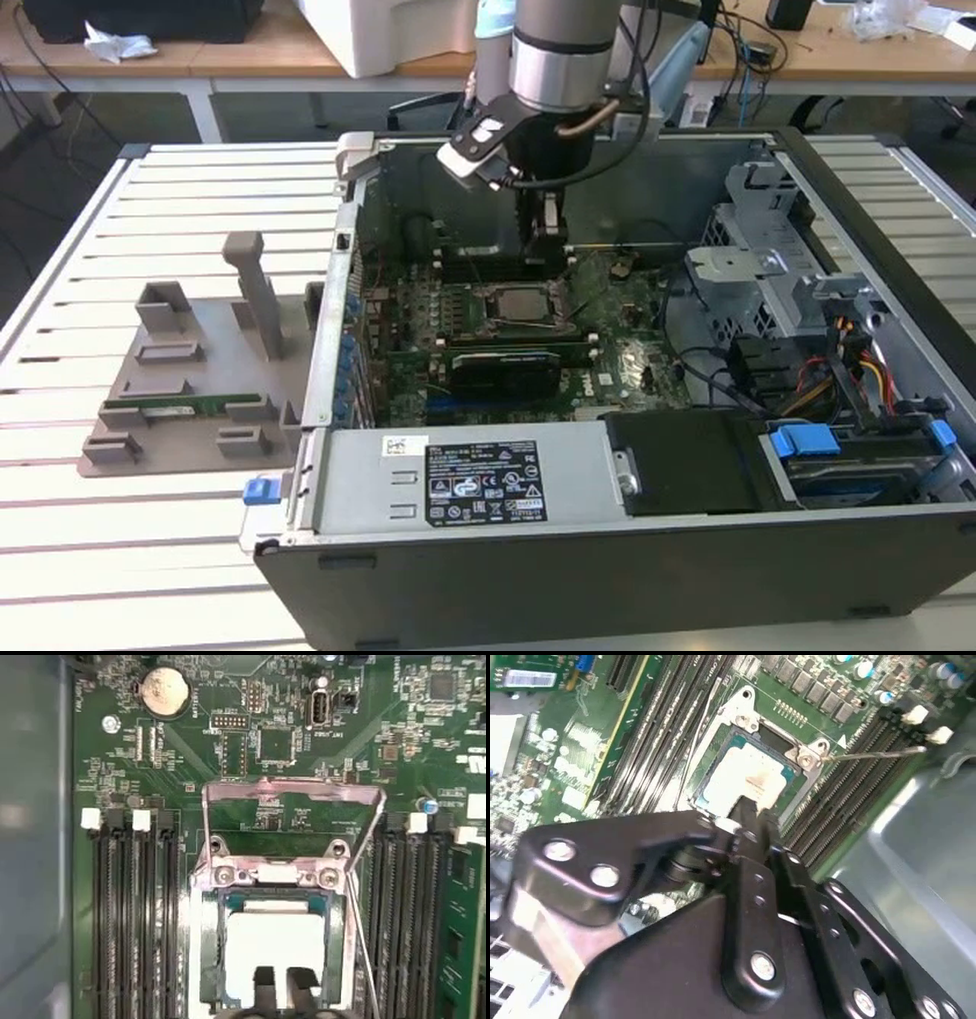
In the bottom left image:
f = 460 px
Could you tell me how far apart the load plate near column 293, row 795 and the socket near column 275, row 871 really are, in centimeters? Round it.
3
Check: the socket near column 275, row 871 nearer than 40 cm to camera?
yes
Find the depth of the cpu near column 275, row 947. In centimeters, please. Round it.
21
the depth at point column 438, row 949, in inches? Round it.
8
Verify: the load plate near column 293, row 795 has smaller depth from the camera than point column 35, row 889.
no
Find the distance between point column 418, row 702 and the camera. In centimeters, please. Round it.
20
